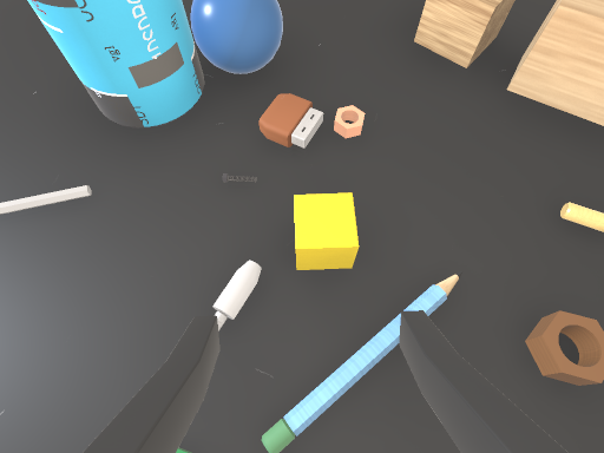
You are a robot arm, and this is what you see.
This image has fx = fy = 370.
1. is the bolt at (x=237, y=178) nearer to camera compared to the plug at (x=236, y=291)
No.
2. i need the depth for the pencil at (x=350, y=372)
About 154 mm.
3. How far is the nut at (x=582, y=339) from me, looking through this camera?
About 162 mm.
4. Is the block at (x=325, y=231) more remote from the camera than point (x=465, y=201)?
No.
